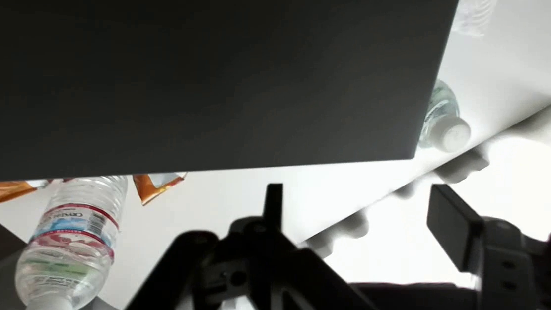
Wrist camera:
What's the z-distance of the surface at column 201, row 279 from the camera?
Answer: roughly 9.9 centimeters
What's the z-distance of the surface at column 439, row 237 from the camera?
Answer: roughly 15.2 centimeters
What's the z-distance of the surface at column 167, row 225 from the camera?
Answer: roughly 49.4 centimeters
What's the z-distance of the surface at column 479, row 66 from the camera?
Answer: roughly 49.0 centimeters
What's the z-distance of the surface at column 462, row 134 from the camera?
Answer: roughly 25.6 centimeters
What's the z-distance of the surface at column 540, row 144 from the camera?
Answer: roughly 51.0 centimeters
